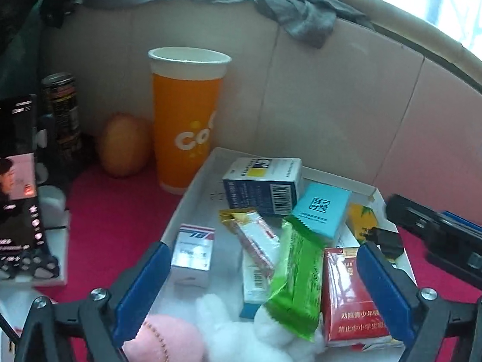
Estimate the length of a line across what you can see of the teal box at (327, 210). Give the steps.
True size ≈ 5.0 cm
Edge pixels: (298, 200), (344, 217)
Apparent size = √((344 - 298)² + (217 - 200)²) = 49 px
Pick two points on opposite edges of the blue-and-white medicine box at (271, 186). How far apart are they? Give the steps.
True size ≈ 8.1 cm
Edge pixels: (223, 186), (298, 187)
Apparent size = √((298 - 223)² + (187 - 186)²) = 75 px
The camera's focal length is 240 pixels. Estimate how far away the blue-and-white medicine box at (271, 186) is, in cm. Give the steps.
Depth = focal length × true size / apparent size = 240 × 8.1 / 75 = 25.9 cm
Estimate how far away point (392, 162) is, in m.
0.326
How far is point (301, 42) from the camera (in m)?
0.247
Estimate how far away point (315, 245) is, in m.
0.188
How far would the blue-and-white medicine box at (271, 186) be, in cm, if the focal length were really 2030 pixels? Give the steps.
Depth = focal length × true size / apparent size = 2030 × 8.1 / 75 = 219.2 cm
